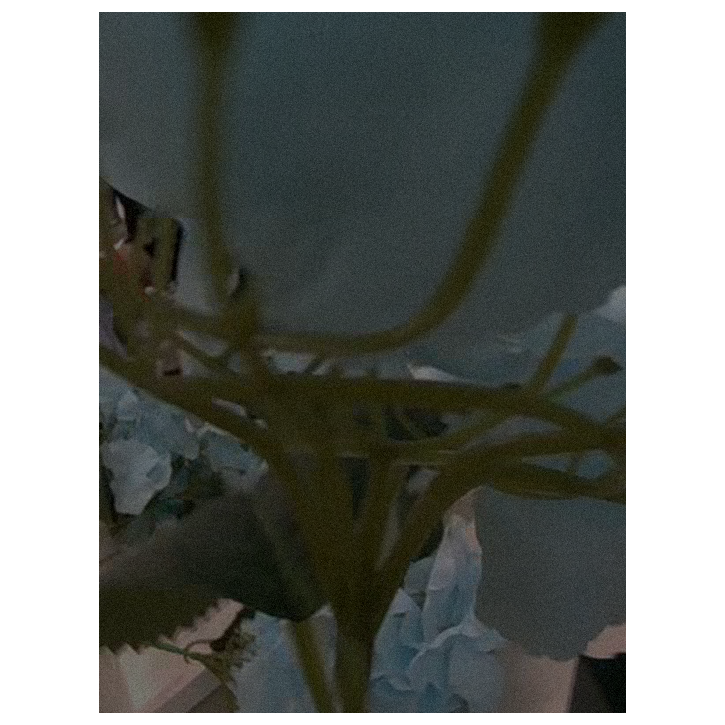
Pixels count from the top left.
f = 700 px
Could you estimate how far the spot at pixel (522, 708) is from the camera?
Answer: 44.5 cm
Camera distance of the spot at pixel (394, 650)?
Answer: 42.1 cm
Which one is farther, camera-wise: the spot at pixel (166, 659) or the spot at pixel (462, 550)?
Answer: the spot at pixel (166, 659)
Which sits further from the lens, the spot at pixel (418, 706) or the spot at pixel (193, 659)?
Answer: the spot at pixel (193, 659)
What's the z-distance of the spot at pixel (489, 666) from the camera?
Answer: 45.0 cm
